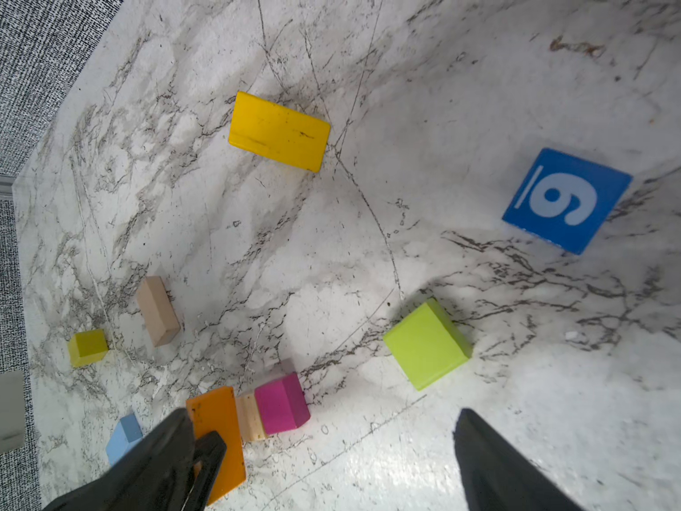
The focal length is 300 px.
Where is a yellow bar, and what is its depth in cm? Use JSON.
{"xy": [280, 131], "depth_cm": 18.2}
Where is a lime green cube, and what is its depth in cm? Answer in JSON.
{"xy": [425, 344], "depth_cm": 14.3}
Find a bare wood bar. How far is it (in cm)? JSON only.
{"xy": [157, 310], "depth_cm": 28.1}
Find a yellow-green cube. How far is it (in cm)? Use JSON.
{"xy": [88, 346], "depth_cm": 36.5}
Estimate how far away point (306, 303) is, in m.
0.201
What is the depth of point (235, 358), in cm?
24.3
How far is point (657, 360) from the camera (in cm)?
11.1
